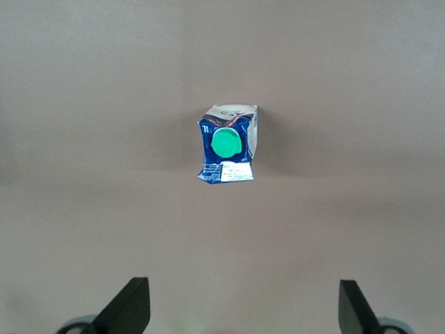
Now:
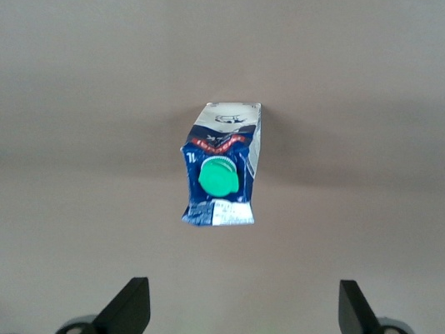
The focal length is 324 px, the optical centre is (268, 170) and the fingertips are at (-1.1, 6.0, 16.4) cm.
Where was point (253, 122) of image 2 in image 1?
[252, 113]
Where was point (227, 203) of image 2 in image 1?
[232, 164]
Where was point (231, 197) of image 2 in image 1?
[235, 159]
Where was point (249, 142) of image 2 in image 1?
[249, 120]
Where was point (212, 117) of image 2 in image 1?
[219, 112]
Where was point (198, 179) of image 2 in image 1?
[211, 144]
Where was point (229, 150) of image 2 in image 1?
[234, 124]
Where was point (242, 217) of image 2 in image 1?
[244, 174]
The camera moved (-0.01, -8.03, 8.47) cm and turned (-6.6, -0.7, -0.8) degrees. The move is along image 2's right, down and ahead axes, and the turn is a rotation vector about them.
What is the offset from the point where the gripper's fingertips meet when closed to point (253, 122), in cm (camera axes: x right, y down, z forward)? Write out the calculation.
Same point in image 1: (252, 113)
Lens distortion: small
Without the rotation = (252, 113) rotated by (6.6, 0.7, 0.8) degrees = (257, 73)
Parallax in y = 73 − 122 = -49 px
Pixels from centre = 73 − 170 = -97 px
Depth = (focal length × move down − pixels from centre × move ahead) ÷ parallax = (324 × (-8.03) − (-97) × 8.47) ÷ (-49) = (-2601.72 − (-821.59)) ÷ (-49) = -1780.13 ÷ (-49) = 36.3 cm
Right of the camera = (x − centre x) × depth ÷ focal length = (253 − 268) × 36.3 ÷ 324 = -1.7 cm
Down from the camera = (y − centre y) × depth ÷ focal length = (122 − 170) × 36.3 ÷ 324 = -5.4 cm
From the fingertips = (right, down, depth) − fingertips = (-1.7, -5.4, 36.3) − (-1.1, 6.0, 16.4) = (-0.6, -11.4, 19.9) cm
Is that point where the fingertips would close? no
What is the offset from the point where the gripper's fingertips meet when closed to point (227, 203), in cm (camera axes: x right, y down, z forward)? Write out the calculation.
Same point in image 1: (232, 164)
Lens distortion: small
Without the rotation = (232, 164) rotated by (6.6, 0.7, 0.8) degrees = (236, 126)
Parallax in y = 126 − 203 = -77 px
Pixels from centre = 126 − 170 = -44 px
Depth = (focal length × move down − pixels from centre × move ahead) ÷ parallax = (324 × (-8.03) − (-44) × 8.47) ÷ (-77) = (-2601.72 − (-372.68)) ÷ (-77) = -2229.04 ÷ (-77) = 28.9 cm
Right of the camera = (x − centre x) × depth ÷ focal length = (227 − 268) × 28.9 ÷ 324 = -3.7 cm
Down from the camera = (y − centre y) × depth ÷ focal length = (203 − 170) × 28.9 ÷ 324 = 2.9 cm
From the fingertips = (right, down, depth) − fingertips = (-3.7, 2.9, 28.9) − (-1.1, 6.0, 16.4) = (-2.6, -3.1, 12.5) cm
Is that point where the fingertips would close? no
